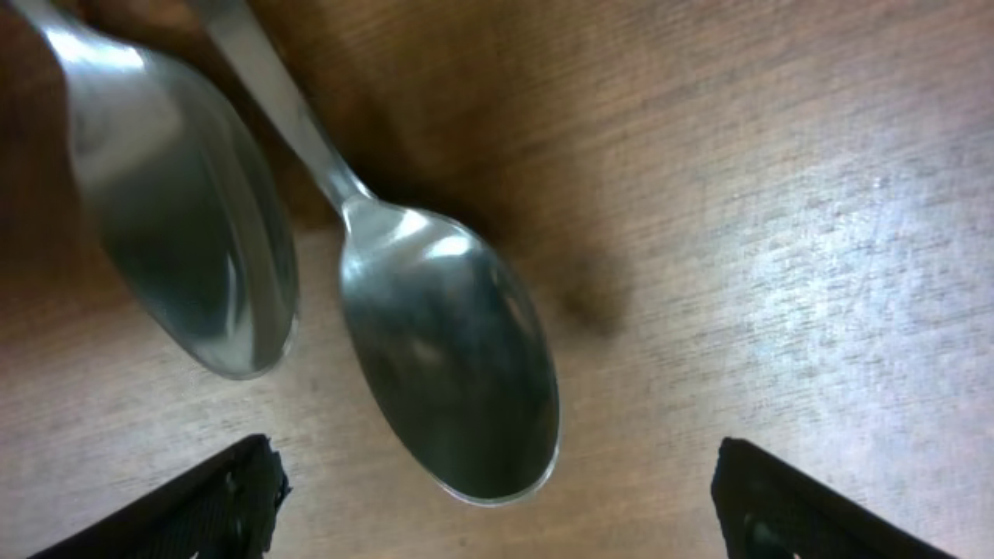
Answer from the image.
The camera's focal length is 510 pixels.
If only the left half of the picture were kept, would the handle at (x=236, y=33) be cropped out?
No.

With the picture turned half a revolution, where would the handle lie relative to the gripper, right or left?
Right.

